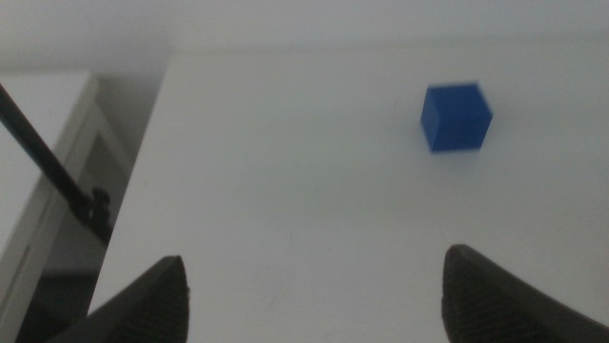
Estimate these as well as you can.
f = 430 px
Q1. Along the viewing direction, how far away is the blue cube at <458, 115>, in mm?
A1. about 410 mm

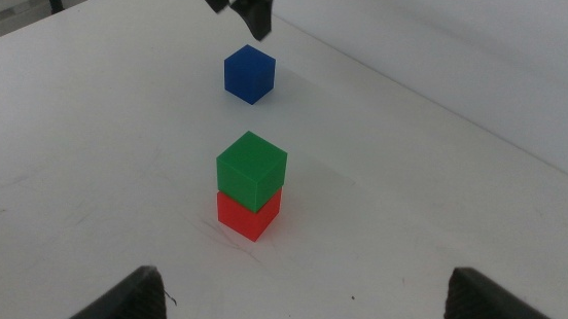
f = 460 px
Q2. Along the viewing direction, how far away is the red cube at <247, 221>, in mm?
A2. about 498 mm

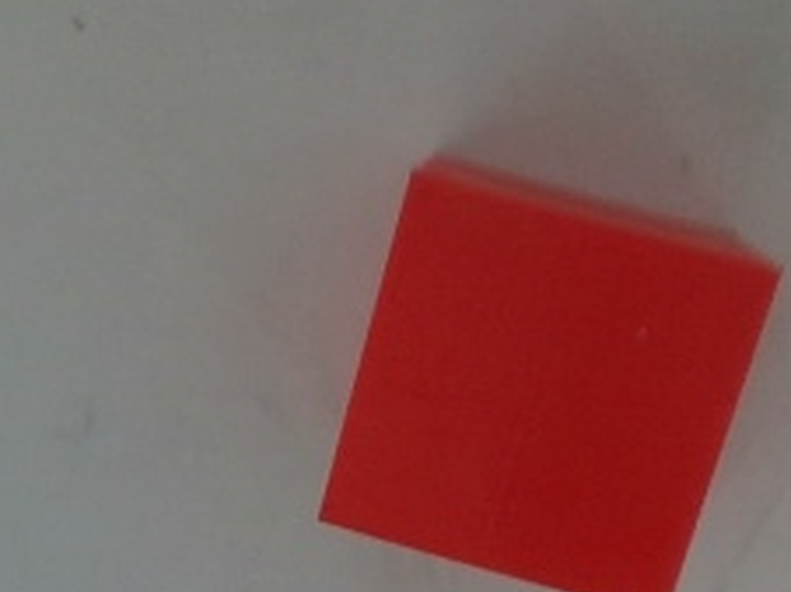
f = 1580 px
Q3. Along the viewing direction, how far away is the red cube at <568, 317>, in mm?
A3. about 203 mm

